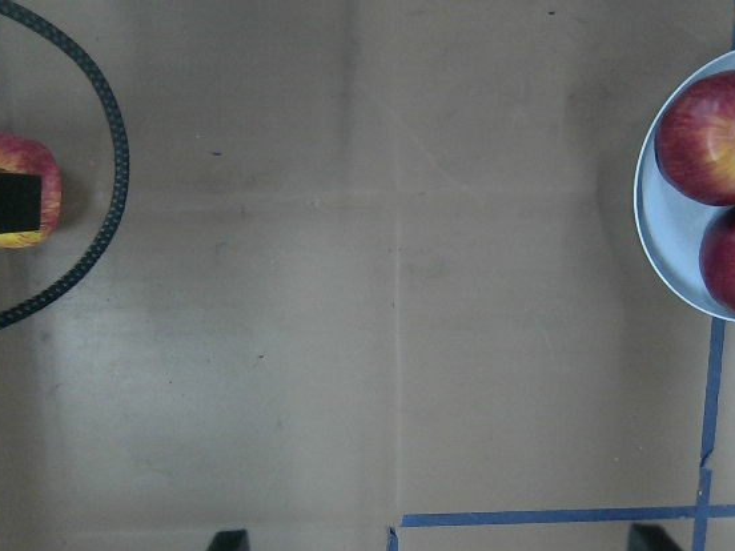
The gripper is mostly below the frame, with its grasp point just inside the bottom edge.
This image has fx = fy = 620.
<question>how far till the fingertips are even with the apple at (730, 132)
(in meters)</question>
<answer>0.204 m</answer>
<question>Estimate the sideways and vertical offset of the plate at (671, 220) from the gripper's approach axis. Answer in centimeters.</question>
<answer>right 18.2 cm / up 10.2 cm</answer>
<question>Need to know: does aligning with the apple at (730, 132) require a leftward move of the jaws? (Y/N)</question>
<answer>N</answer>
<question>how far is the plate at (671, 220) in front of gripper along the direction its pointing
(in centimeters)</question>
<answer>27.4 cm</answer>
